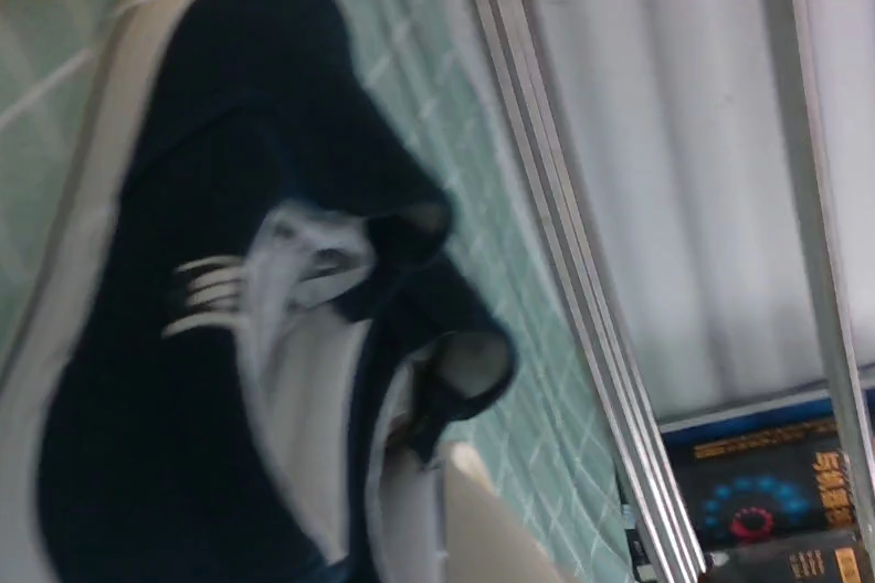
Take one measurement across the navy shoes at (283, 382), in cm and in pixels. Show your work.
Actual span ≈ 13.0 cm
Edges: (32, 293), (440, 438)
Span in pixels = √((440 − 32)² + (438 − 293)²) = 433 px
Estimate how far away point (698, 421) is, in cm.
85.2
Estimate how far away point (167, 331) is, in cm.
23.3
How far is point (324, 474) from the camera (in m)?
0.26
